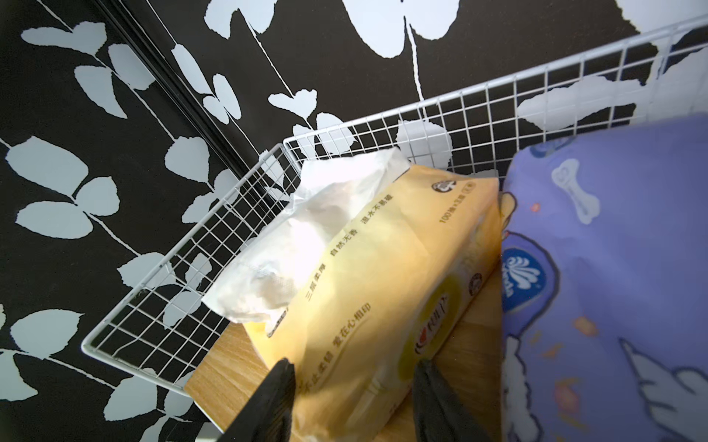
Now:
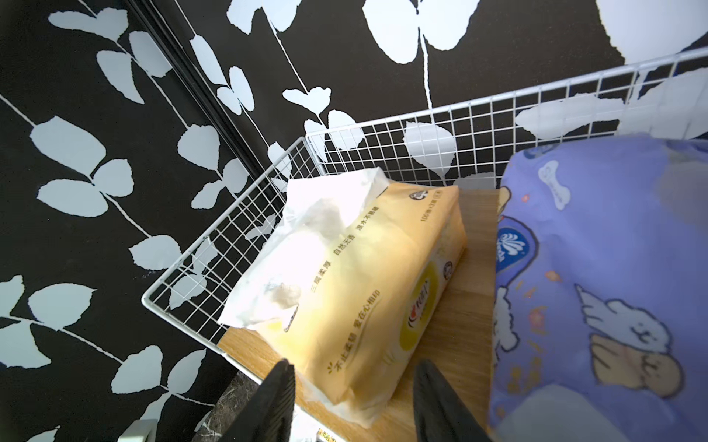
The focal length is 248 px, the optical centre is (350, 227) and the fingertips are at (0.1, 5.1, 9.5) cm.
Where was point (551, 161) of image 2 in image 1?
[568, 159]
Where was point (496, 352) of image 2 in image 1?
[510, 439]
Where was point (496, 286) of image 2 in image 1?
[505, 334]
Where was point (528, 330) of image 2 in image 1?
[554, 417]
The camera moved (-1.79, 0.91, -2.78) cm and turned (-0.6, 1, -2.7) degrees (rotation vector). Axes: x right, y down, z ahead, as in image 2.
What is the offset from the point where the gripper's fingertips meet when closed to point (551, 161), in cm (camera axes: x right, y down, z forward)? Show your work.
Same point in image 1: (568, 159)
Lens distortion: small
Without the rotation = (568, 159) rotated by (0.6, -1, 2.7) degrees = (564, 167)
Shift in x = 564 - 551 = 13 px
Pixels from centre = 564 - 350 = 214 px
Depth = (focal length × move right - pixels from centre × move ahead) / shift = (248 × (-1.79) - 214 × (-2.78)) / 13 = (-443.92 - (-594.92)) / 13 = 151 / 13 = 11.6 cm
Right of the camera ≈ 9.4 cm
Down from the camera ≈ -2.9 cm
From the fingertips = (right, down, depth) - fingertips = (9.4, -2.9, 11.6) - (0.1, 5.1, 9.5) = (9.3, -8.0, 2.1) cm
Would the fingertips close on that exact spot? no
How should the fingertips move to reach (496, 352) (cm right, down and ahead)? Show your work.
Same point in image 1: (510, 439)
Lens distortion: small
Without the rotation = (510, 439) rotated by (0.6, -1, 2.7) degrees = (493, 439)
Shift in y = 439 - 352 = 87 px
Pixels from centre = 439 - 227 = 212 px
Depth = (focal length × move down - pixels from centre × move ahead) / shift = (248 × 0.91 - 212 × (-2.78)) / 87 = (225.68 - (-589.36)) / 87 = 815.04 / 87 = 9.4 cm
Right of the camera ≈ 5.5 cm
Down from the camera ≈ 4.4 cm
From the fingertips = (right, down, depth) - fingertips = (5.5, 4.4, 9.4) - (0.1, 5.1, 9.5) = (5.4, -0.7, -0.1) cm
Would the fingertips close on that exact spot? no
